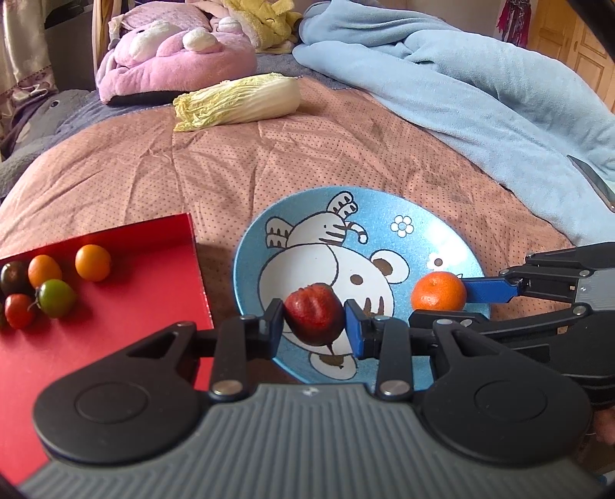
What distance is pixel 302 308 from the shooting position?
136mm

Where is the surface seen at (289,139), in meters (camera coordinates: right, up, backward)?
(-0.031, 0.136, -0.384)

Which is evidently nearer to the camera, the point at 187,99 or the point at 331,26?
the point at 187,99

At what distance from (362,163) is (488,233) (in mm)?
180

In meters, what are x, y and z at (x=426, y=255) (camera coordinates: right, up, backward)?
(0.107, -0.018, -0.254)

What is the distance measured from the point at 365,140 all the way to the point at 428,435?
405 millimetres

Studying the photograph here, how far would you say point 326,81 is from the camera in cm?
66.1

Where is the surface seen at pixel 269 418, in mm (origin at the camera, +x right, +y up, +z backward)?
(-9, -38, -51)

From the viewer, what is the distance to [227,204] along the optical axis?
27.7cm

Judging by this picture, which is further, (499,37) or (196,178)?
(499,37)

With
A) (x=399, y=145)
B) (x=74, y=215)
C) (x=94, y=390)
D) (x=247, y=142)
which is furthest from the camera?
(x=399, y=145)

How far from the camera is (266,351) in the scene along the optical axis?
0.327 feet

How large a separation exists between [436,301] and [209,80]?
0.507m

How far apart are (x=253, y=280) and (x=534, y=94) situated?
57.2cm

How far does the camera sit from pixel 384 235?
27.1 centimetres

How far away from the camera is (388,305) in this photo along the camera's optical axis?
0.216 metres

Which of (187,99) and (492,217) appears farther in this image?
(187,99)

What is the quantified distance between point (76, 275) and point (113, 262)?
0.041m

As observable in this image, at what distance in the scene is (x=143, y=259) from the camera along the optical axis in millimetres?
212

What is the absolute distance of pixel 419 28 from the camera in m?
0.541

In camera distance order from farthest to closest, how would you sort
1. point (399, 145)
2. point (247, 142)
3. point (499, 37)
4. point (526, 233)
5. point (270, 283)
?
1. point (499, 37)
2. point (399, 145)
3. point (247, 142)
4. point (526, 233)
5. point (270, 283)

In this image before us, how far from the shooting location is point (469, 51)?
406 millimetres

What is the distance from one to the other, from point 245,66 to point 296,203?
0.412m
